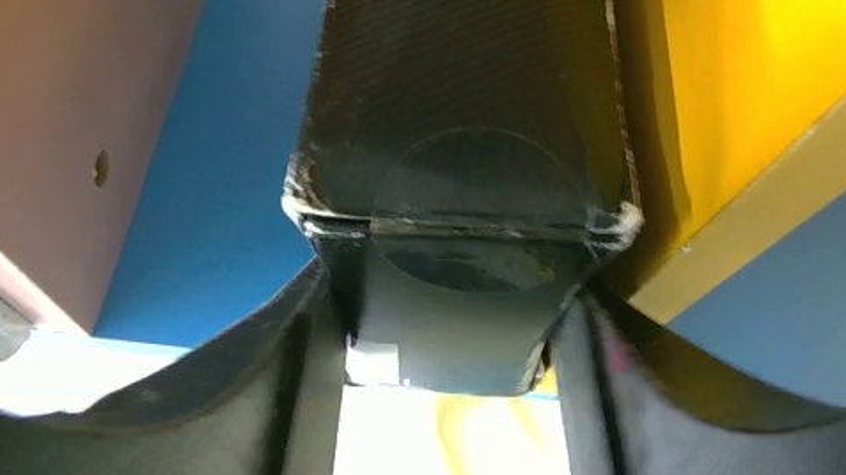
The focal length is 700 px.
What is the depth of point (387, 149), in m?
0.095
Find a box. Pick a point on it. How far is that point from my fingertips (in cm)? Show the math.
Where the fingertips would meet: at (452, 265), depth ≈ 14.9 cm
Box: at (458, 188), depth ≈ 9.4 cm
Ahead = object depth - fingertip depth = 9.4 - 14.9 = -5.5 cm
Right of the fingertips ≈ 0.1 cm
Down from the fingertips ≈ -1.8 cm
Distance = √(ahead² + right² + down²) = √((-5.5)² + 0.1² + (-1.8)²) = 5.8 cm
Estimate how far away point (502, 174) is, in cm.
9.5
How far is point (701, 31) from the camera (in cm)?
10.8
